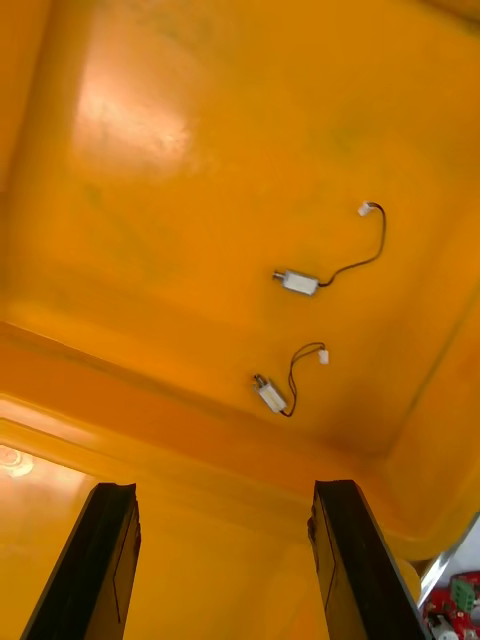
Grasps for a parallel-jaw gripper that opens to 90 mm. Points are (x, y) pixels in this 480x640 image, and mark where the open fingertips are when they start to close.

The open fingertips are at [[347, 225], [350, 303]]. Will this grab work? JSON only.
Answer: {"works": false, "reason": "misses"}

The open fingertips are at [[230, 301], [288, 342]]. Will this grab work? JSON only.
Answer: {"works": false, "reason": "misses"}

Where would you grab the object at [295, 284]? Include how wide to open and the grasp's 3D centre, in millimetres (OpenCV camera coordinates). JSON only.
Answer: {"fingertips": [[287, 304], [302, 254]], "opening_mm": 33, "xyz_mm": [41, -19, 250]}

